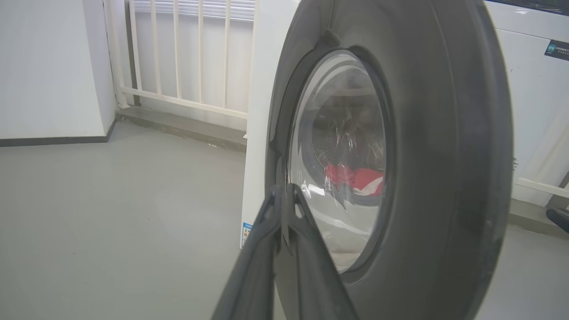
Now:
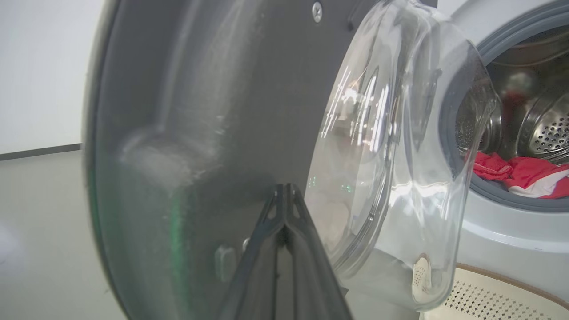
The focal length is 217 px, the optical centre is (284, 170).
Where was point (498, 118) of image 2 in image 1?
[355, 144]
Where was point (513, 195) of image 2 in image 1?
[355, 194]
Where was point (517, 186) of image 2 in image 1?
[356, 188]
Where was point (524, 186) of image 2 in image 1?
[361, 188]
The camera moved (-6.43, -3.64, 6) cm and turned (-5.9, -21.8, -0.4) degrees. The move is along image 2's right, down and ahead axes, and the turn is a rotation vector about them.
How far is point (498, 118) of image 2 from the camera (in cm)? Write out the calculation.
Same point in image 1: (355, 144)
Lens distortion: too large to triangulate
Depth ≈ 61.7 cm
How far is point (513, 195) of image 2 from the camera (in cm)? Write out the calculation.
Same point in image 1: (355, 194)
Lens distortion: too large to triangulate
Depth ≈ 39.9 cm
